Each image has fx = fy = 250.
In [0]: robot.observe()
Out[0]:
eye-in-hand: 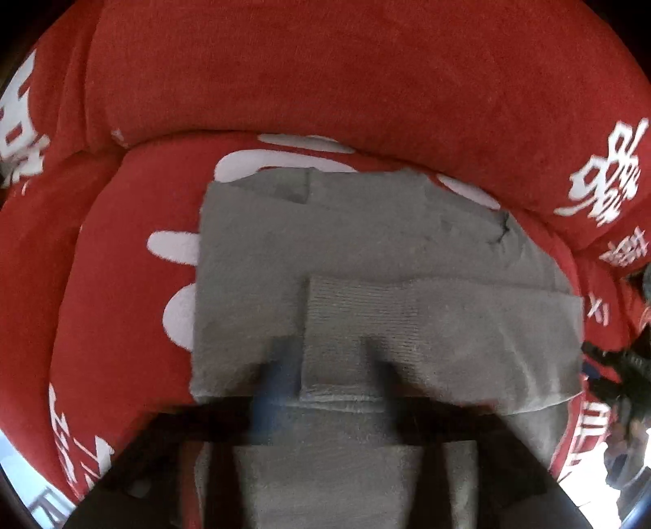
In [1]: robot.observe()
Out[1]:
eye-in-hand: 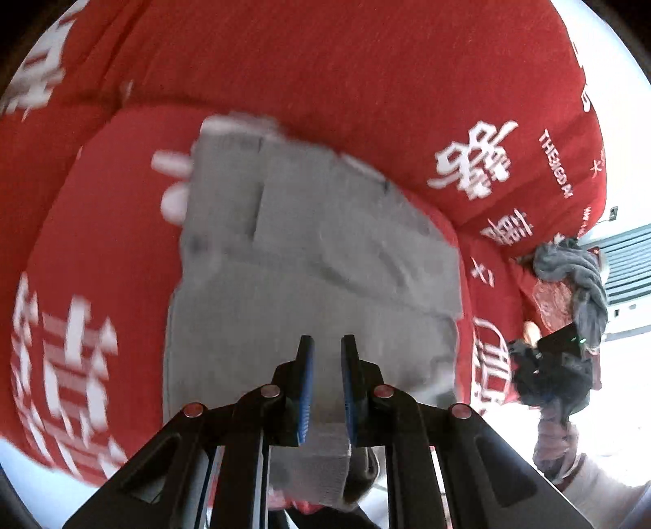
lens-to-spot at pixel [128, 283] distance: 174 millimeters
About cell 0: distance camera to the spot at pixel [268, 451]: 128 millimeters
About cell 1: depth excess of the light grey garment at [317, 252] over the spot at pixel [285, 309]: 45 millimeters
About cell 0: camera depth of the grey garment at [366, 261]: 182 millimeters
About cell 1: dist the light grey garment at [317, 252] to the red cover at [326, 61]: 245 millimeters
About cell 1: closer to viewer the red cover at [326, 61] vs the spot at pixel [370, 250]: The red cover at [326, 61]
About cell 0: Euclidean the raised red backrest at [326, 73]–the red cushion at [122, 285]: 223 millimeters
